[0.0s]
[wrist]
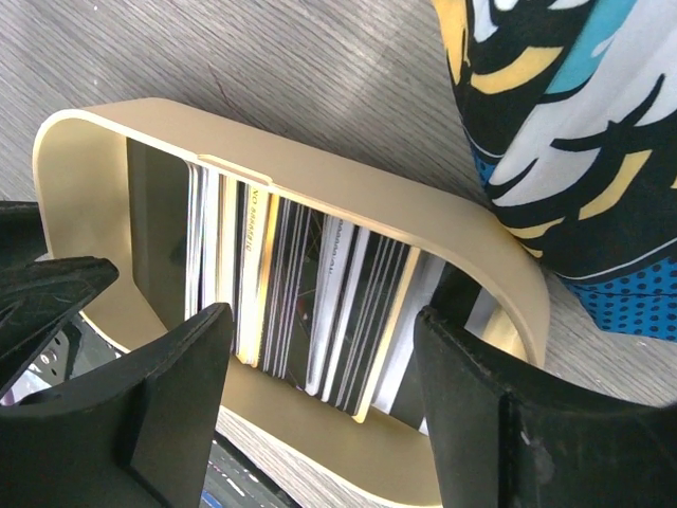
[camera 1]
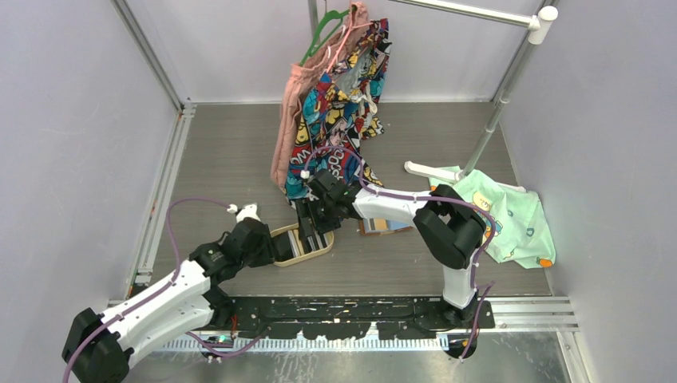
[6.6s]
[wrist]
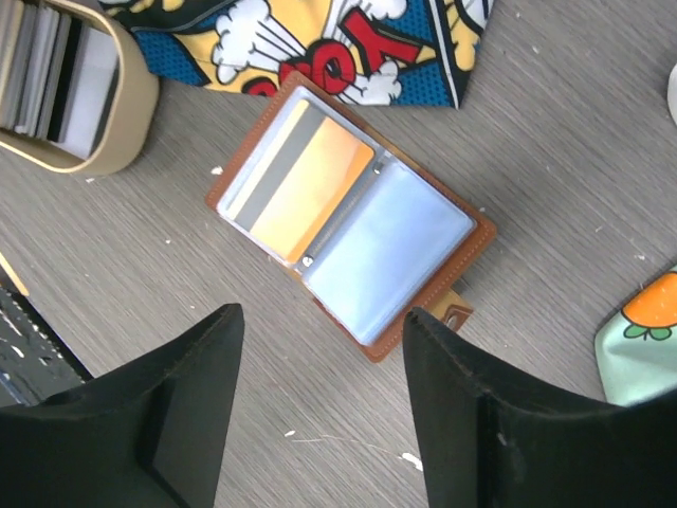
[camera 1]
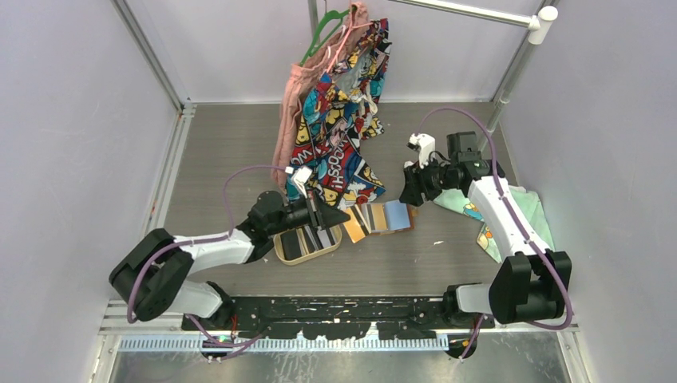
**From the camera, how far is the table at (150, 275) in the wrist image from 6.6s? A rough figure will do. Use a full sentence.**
From the lens, the table at (150, 275) in the wrist image from 6.6s is about 327 mm away.

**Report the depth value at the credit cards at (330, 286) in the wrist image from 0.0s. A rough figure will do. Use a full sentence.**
The depth of the credit cards at (330, 286) in the wrist image from 0.0s is 151 mm.

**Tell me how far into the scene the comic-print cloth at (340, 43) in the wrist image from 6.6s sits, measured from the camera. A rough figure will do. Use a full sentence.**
The distance from the camera to the comic-print cloth at (340, 43) in the wrist image from 6.6s comes out to 273 mm.

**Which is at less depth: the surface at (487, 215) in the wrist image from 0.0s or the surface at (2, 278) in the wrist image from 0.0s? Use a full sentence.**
Between the surface at (487, 215) in the wrist image from 0.0s and the surface at (2, 278) in the wrist image from 0.0s, the one that comes first in depth is the surface at (487, 215) in the wrist image from 0.0s.

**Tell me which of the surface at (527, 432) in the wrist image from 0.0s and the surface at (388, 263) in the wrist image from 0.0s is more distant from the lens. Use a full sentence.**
As for the surface at (527, 432) in the wrist image from 0.0s and the surface at (388, 263) in the wrist image from 0.0s, the farther away is the surface at (388, 263) in the wrist image from 0.0s.

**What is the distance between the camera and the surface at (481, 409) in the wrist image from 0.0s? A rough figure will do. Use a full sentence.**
The distance from the camera to the surface at (481, 409) in the wrist image from 0.0s comes out to 86 mm.

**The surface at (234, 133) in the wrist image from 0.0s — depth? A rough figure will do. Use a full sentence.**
The depth at the surface at (234, 133) in the wrist image from 0.0s is 147 mm.

